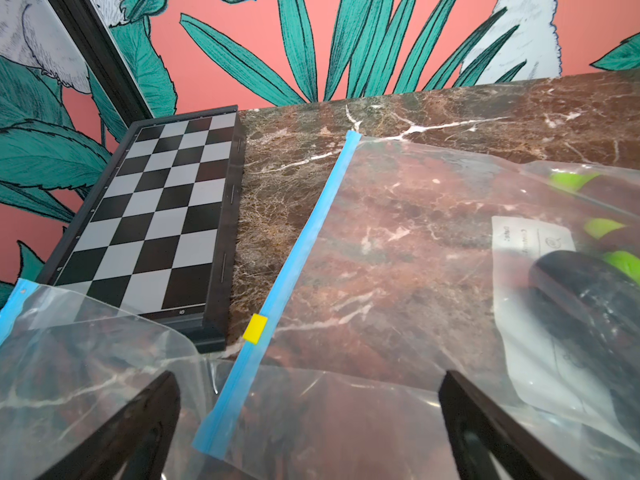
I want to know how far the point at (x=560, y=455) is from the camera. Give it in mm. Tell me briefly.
The camera depth at the point at (x=560, y=455) is 136mm.
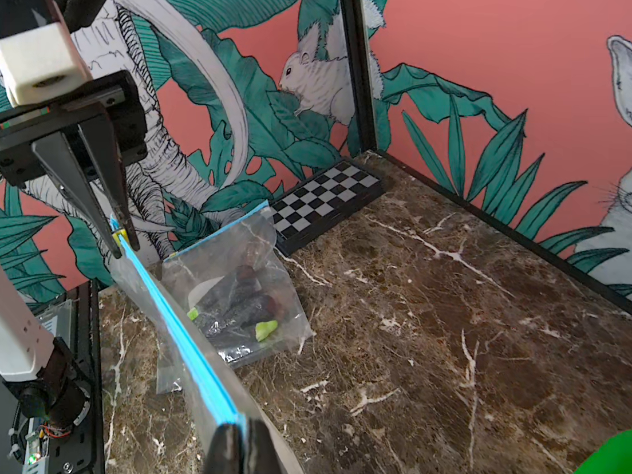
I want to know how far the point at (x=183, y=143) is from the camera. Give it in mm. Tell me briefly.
The camera depth at the point at (x=183, y=143) is 765mm.
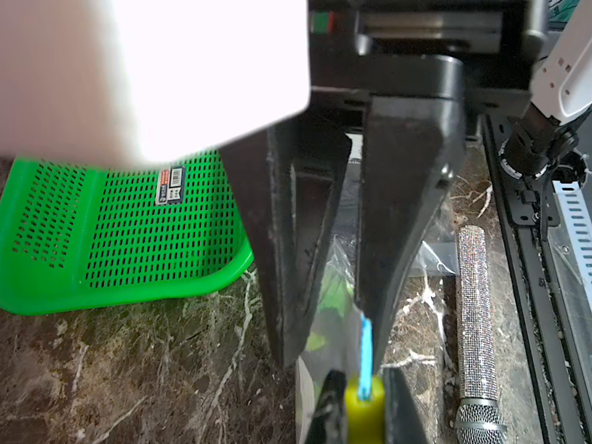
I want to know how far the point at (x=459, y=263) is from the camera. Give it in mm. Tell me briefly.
The camera depth at the point at (x=459, y=263) is 472mm.
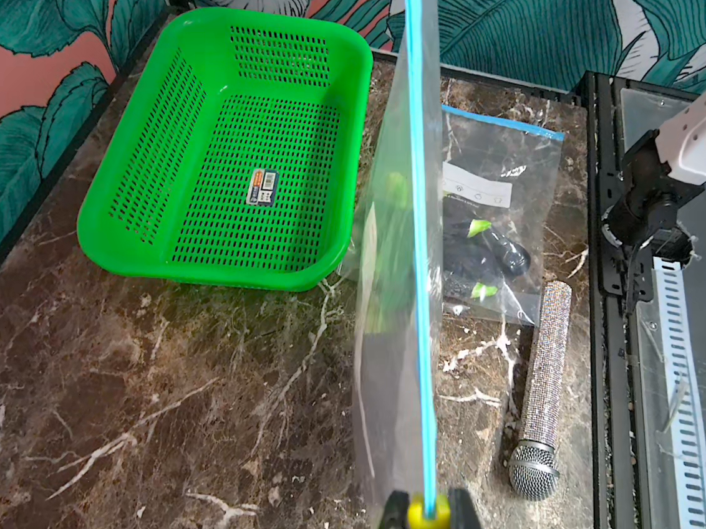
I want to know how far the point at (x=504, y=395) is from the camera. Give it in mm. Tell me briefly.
The camera depth at the point at (x=504, y=395) is 459mm.
